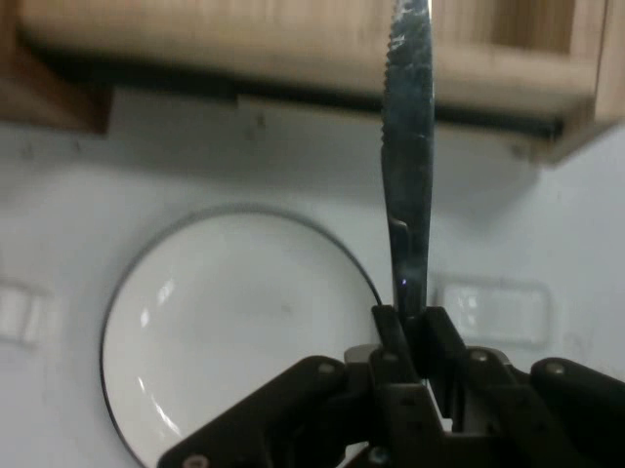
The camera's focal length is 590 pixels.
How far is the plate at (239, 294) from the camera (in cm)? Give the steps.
Real size ≈ 17.2 cm
Opposite edges: (103, 383), (343, 248)
Size in pixels = √((343 - 103)² + (383 - 248)²) = 275 px
Depth = focal length × real size / size in pixels = 590 × 17.2 / 275 = 36.9 cm
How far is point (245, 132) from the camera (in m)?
0.40
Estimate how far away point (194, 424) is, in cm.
37.4
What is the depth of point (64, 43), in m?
0.32
